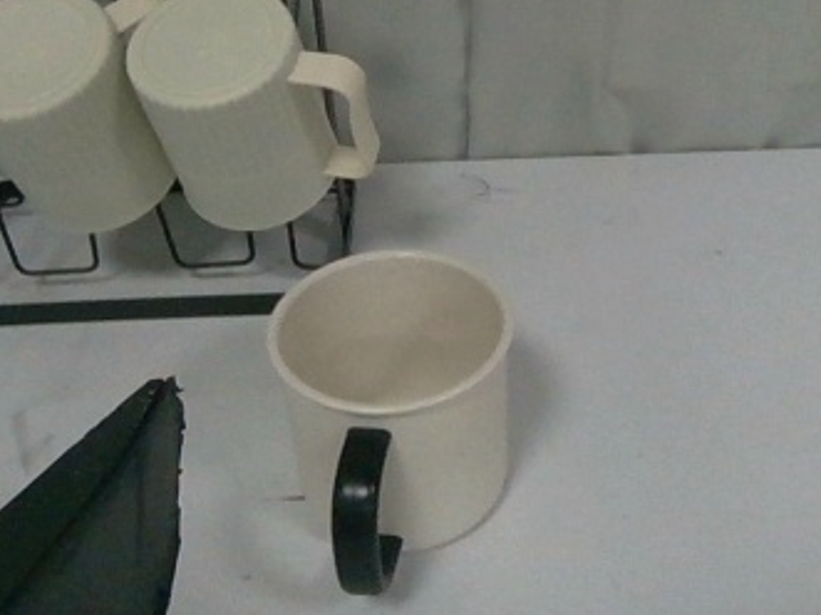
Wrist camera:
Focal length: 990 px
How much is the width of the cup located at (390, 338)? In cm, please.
Roughly 8 cm.

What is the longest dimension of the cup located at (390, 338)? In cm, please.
Roughly 12 cm.

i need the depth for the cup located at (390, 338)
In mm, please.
Roughly 440 mm.

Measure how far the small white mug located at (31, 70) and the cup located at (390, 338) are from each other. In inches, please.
Roughly 8 in.

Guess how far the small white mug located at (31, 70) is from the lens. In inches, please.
Roughly 17 in.

